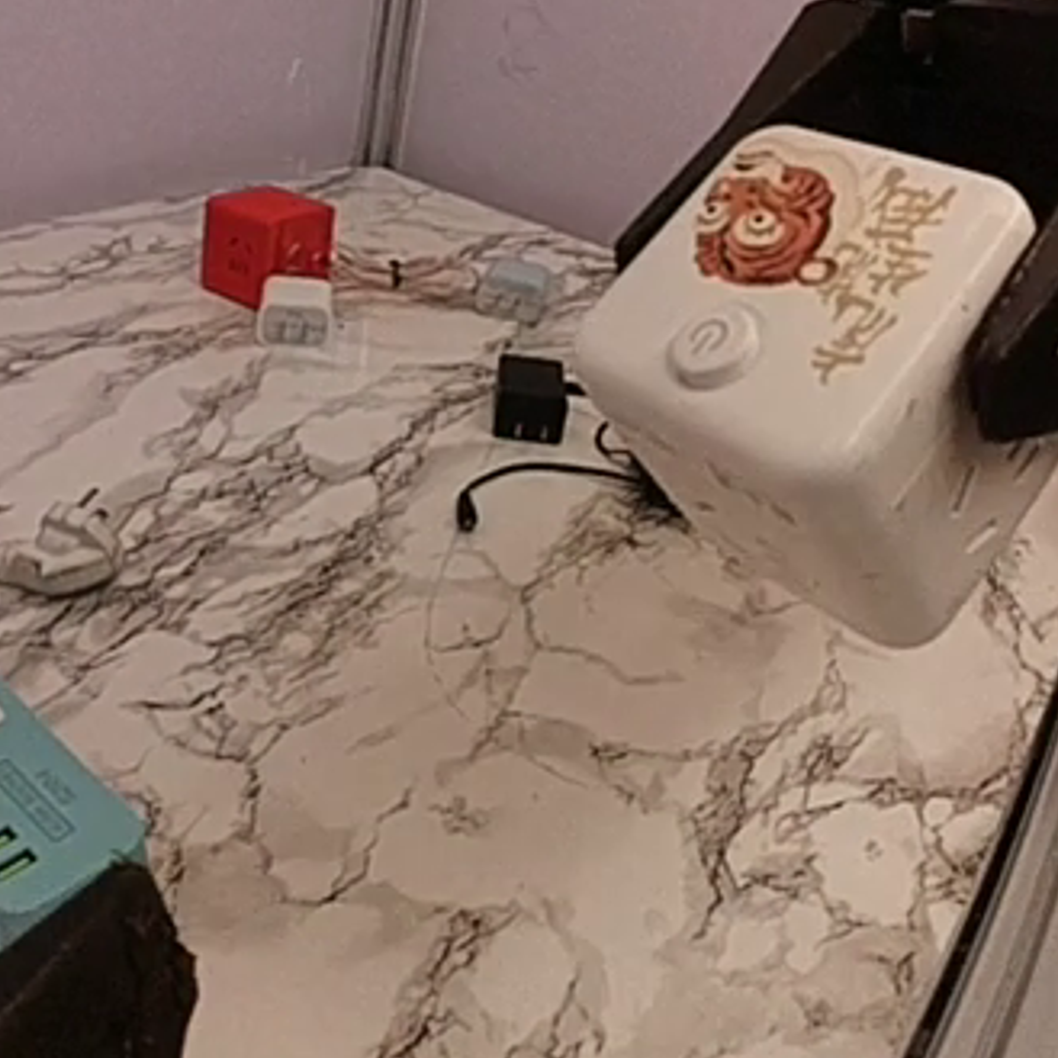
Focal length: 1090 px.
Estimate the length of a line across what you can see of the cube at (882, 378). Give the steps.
Physical size: about 7.5 cm
Endpoints: (662, 231), (1042, 485)
Apparent size = sqrt((1042 - 662)^2 + (485 - 231)^2) = 457 px
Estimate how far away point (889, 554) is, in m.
0.145
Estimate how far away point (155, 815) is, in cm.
28.2
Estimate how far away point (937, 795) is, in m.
0.356
